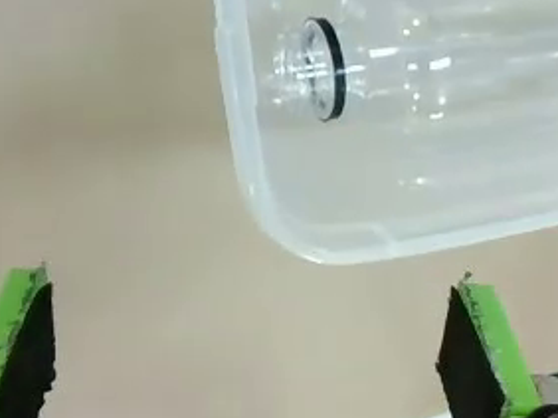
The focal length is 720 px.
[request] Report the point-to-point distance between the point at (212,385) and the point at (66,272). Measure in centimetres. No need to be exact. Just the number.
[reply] 13
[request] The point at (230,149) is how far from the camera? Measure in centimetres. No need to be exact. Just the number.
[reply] 44
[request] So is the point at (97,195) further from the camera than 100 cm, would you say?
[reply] Nope
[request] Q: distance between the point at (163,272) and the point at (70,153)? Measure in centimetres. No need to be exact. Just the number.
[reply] 10
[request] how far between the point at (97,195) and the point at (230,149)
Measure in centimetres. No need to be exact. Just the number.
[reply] 9
